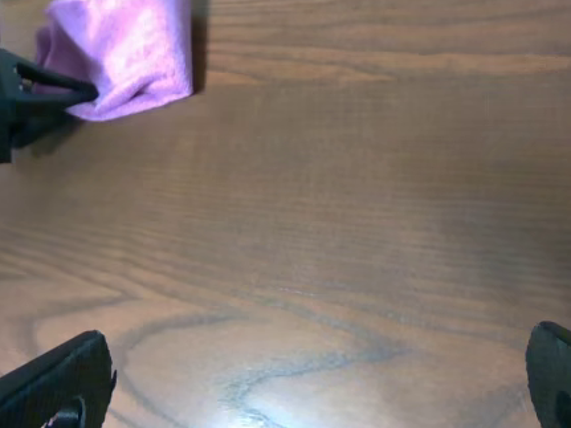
In this picture, how far from the camera is the spot at pixel [376, 208], in m? A rough figure will do. Reply in plain English.
=> Along the camera's viewing axis, the spot at pixel [376, 208] is 0.27 metres out.
What's the z-distance of the spot at pixel [88, 390] from the camera, in m? A rough figure will do. Reply in plain English.
=> The camera sees the spot at pixel [88, 390] at a depth of 0.09 metres.
Looking at this photo, what's the depth of the spot at pixel [212, 224], in m? A rough figure will do. Reply in plain English.
=> In this image, the depth of the spot at pixel [212, 224] is roughly 0.31 metres.
